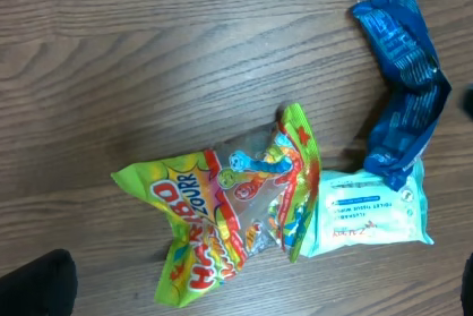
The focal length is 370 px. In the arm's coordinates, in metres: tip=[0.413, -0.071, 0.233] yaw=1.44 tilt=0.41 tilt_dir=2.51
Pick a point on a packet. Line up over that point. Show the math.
Packet: at (367, 214)
Going straight down, the gripper lands at: (212, 157)
Offset right in the image ≈ 0.139 m
Offset up in the image ≈ -0.055 m
Image right, in the arm's axes = (cos(yaw), sin(yaw)) = (cos(1.44), sin(1.44)) = (0.130, 0.991)
Image up, in the arm's axes = (-sin(yaw), cos(yaw)) = (-0.991, 0.130)
Move = offset right × image right + offset up × image up = 0.139 × (0.130, 0.991) + (-0.055) × (-0.991, 0.130) = (0.073, 0.131) m
Goal = tip + move = (0.413, -0.071) + (0.073, 0.131) = (0.486, 0.060) m
Length of the move = √(0.073² + 0.131²) = 0.150 m
Lined up already (within 0.02 m)? 0.150 ≥ 0.02, so no
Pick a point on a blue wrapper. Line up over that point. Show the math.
Blue wrapper: at (389, 16)
Going straight down, the gripper lands at: (212, 157)
Offset right in the image ≈ 0.154 m
Offset up in the image ≈ 0.120 m
Image right, in the arm's axes = (cos(yaw), sin(yaw)) = (cos(1.44), sin(1.44)) = (0.130, 0.991)
Image up, in the arm's axes = (-sin(yaw), cos(yaw)) = (-0.991, 0.130)
Move = offset right × image right + offset up × image up = 0.154 × (0.130, 0.991) + 0.120 × (-0.991, 0.130) = (-0.099, 0.168) m
Goal = tip + move = (0.413, -0.071) + (-0.099, 0.168) = (0.314, 0.097) m
Length of the move = √((-0.099)² + 0.168²) = 0.195 m
Lined up already (within 0.02 m)? 0.195 ≥ 0.02, so no
